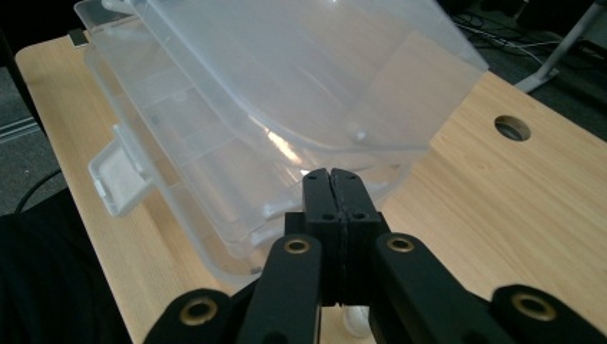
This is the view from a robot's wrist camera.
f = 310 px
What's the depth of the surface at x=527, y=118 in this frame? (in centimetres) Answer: about 44.8 centimetres
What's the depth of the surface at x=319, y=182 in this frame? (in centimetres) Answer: about 11.0 centimetres
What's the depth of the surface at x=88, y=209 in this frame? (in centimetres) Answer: about 33.1 centimetres
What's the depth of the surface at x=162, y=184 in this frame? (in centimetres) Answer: about 24.0 centimetres
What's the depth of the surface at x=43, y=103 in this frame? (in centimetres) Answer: about 41.8 centimetres
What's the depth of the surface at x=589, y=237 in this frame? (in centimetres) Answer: about 34.3 centimetres
